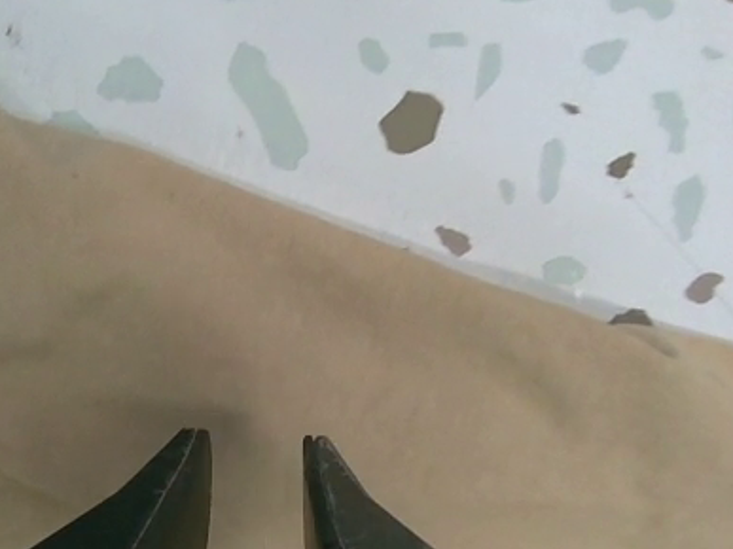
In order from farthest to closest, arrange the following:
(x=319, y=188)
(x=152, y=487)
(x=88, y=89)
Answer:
(x=319, y=188), (x=88, y=89), (x=152, y=487)

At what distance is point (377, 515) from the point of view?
0.320 ft

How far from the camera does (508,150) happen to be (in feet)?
0.687

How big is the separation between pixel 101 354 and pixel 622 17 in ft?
0.562

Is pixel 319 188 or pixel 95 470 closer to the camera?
pixel 95 470

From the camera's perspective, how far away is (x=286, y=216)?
0.598ft

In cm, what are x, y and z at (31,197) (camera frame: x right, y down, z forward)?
(-7.3, -1.7, 15.7)

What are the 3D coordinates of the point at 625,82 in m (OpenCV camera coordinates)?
(0.074, -0.055, 0.223)

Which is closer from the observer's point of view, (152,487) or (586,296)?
(152,487)

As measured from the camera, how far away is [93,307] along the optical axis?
0.548 ft

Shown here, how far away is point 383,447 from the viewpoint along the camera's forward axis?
0.196 m

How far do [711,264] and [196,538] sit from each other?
0.183 m

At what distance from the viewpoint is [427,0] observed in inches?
7.84

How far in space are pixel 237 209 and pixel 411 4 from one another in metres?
0.071

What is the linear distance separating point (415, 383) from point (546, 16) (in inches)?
4.21

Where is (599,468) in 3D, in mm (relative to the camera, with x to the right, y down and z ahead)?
(68, 57, 219)

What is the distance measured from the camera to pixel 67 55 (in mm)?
166

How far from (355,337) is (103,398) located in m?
0.065

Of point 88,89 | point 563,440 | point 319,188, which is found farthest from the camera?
point 563,440

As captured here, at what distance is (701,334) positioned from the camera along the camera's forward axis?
236mm

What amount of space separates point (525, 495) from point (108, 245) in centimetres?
13.4

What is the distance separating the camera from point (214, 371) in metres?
0.179

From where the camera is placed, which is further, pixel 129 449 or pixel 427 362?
pixel 427 362
